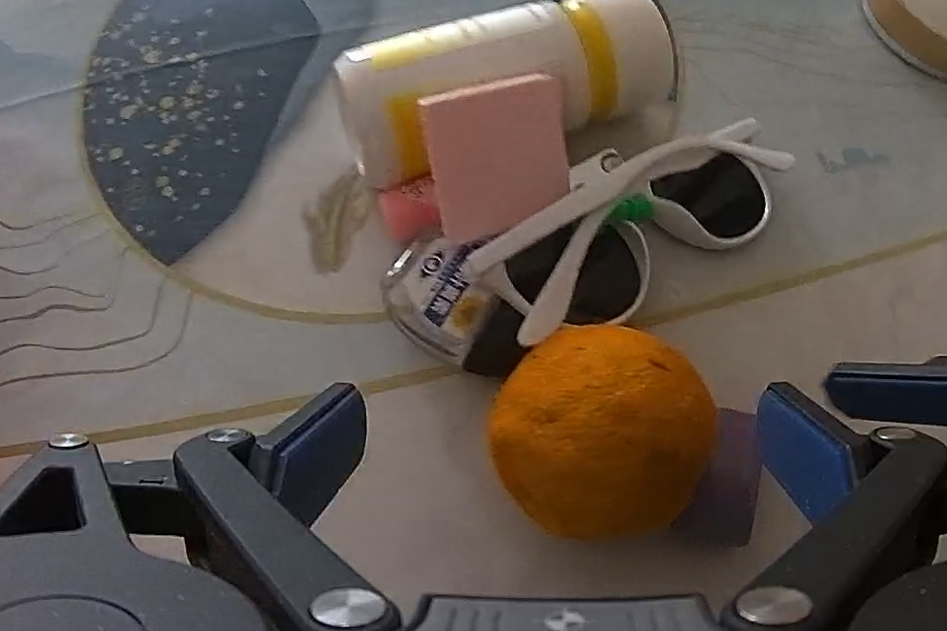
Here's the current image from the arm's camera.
Would pulling the pink card @ (494,152) toward the tape roll mean dragging it to the right in the image?
yes
Suppose this picture is shown in an ordinary, unmirrored preview. Does the tape roll appear on the right or left side of the pink card @ (494,152)?
right
If you push the purple block @ (725,482) toward the centre of the photo, on which side of it are you, left or right?
right
If the purple block @ (725,482) gets towed away from the middle of the image, which side goes last, right or left?
left
If a depth image from this camera shows near things brighter, would the tape roll appear darker than the purple block @ (725,482)?
yes
